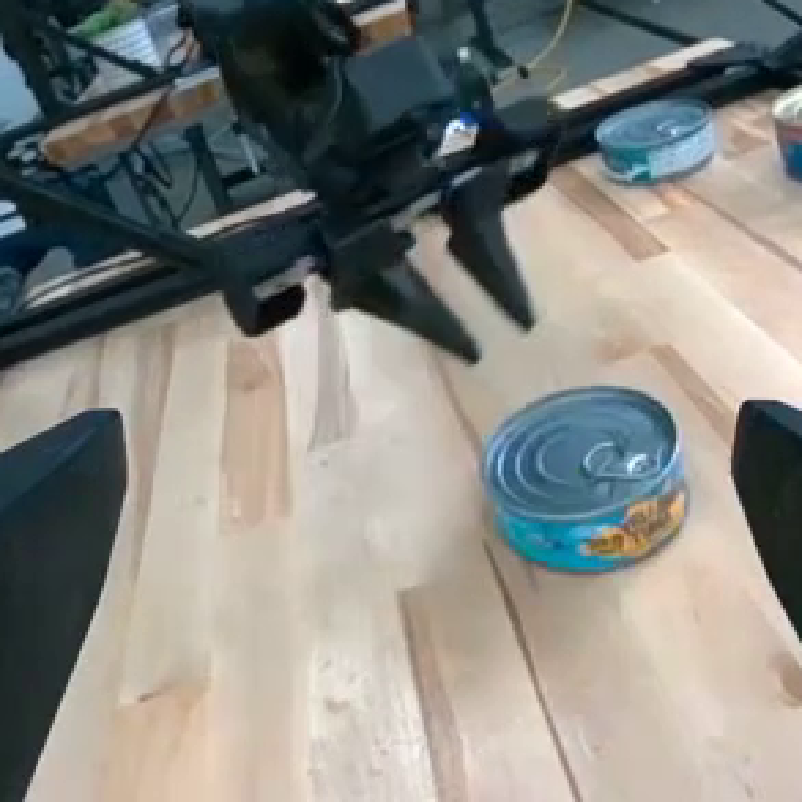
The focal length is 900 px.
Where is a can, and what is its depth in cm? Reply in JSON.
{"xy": [581, 461], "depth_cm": 36.9}
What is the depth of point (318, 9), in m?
0.404
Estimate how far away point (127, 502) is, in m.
0.528
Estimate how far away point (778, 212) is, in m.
0.569
